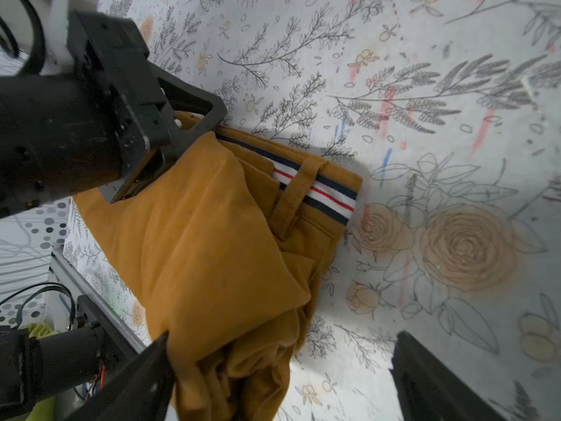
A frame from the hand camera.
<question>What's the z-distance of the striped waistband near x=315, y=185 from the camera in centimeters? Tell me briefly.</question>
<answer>14.6 cm or so.</answer>
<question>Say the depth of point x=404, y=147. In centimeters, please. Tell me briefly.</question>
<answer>Maybe 13.2 cm.</answer>
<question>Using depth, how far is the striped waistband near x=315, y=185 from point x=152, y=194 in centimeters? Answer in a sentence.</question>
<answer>My estimate is 10.5 cm.</answer>
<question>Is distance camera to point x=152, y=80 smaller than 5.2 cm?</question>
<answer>No.</answer>
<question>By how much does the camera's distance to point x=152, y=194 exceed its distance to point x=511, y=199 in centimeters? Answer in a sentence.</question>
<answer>That's about 5.0 cm.</answer>
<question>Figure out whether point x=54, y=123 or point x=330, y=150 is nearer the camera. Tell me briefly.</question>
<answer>Point x=54, y=123, it seems.</answer>
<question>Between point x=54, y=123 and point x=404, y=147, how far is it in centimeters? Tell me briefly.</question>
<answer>17.8 cm or so.</answer>
